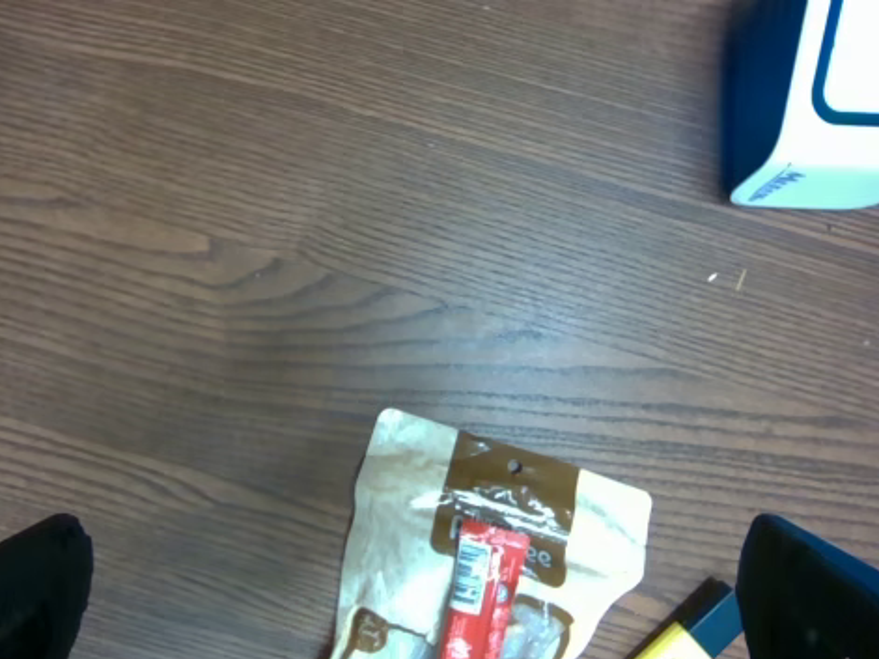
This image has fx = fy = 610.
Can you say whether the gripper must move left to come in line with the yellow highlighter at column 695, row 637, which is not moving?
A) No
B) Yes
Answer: A)
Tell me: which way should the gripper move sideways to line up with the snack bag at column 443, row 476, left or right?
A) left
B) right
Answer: B)
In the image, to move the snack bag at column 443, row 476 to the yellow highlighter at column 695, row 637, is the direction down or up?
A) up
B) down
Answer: B)
